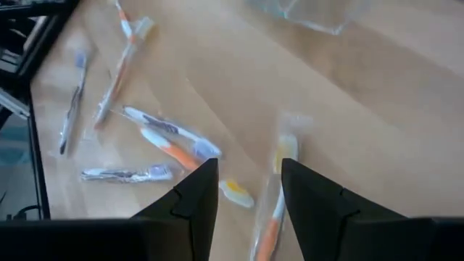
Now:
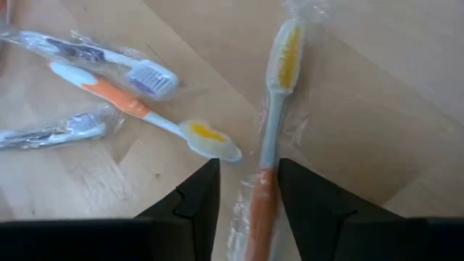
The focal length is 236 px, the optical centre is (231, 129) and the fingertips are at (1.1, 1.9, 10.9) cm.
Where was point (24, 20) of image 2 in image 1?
[127, 98]
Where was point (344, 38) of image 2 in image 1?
[318, 146]
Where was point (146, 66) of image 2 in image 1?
[204, 142]
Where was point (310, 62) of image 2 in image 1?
[305, 155]
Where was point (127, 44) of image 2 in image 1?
[194, 126]
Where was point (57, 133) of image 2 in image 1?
[140, 175]
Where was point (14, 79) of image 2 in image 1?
[112, 134]
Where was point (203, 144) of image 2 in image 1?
[232, 194]
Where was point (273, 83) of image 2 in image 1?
[275, 164]
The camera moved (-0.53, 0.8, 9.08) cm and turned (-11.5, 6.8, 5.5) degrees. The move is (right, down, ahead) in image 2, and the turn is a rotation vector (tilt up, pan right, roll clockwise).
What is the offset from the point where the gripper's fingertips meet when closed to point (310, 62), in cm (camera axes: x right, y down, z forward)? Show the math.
Same point in image 1: (305, 155)
Lens distortion: small
With the camera's turn undone = (305, 155) rotated by (11.5, -6.8, -5.5) degrees = (275, 102)
Parallax in y = 102 - 62 = 40 px
Pixels from centre = 102 - 129 = -27 px
Depth = (focal length * move down - pixels from centre * move ahead) / parallax = (236 * 0.8 - (-27) * 9.08) / 40 = (188.8 - (-245.16)) / 40 = 433.96 / 40 = 10.8 cm
Right of the camera = (x - centre x) * depth / focal length = (310 - 231) * 10.8 / 236 = 3.6 cm
Down from the camera = (y - centre y) * depth / focal length = (62 - 129) * 10.8 / 236 = -3.1 cm
From the fingertips = (right, down, depth) - fingertips = (3.6, -3.1, 10.8) - (1.1, 1.9, 10.9) = (2.5, -5.0, -0.1) cm
Between the fingers? no
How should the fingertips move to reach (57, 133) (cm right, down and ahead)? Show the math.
Same point in image 1: (140, 175)
Lens distortion: small
With the camera's turn undone = (140, 175) rotated by (11.5, -6.8, -5.5) degrees = (111, 138)
Parallax in x = 111 - 57 = 54 px
Pixels from centre = 111 - 231 = -120 px
Depth = (focal length * move right - pixels from centre * move ahead) / parallax = (236 * (-0.53) - (-120) * 9.08) / 54 = (-125.08 - (-1089.6)) / 54 = 964.52 / 54 = 17.9 cm
Right of the camera = (x - centre x) * depth / focal length = (57 - 231) * 17.9 / 236 = -13.2 cm
Down from the camera = (y - centre y) * depth / focal length = (133 - 129) * 17.9 / 236 = 0.3 cm
From the fingertips = (right, down, depth) - fingertips = (-13.2, 0.3, 17.9) - (1.1, 1.9, 10.9) = (-14.3, -1.6, 7.0) cm
Between the fingers? no
